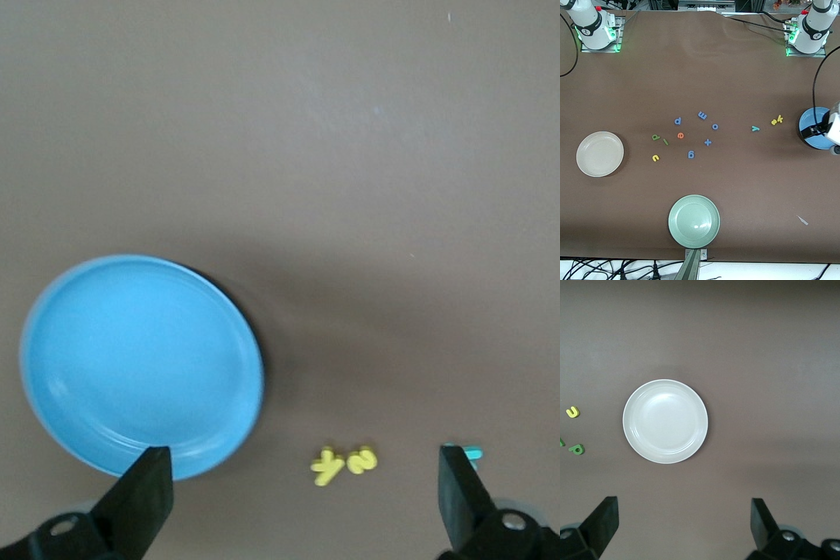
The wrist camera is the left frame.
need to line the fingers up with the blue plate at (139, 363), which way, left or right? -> left
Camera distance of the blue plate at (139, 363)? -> 38.9 cm
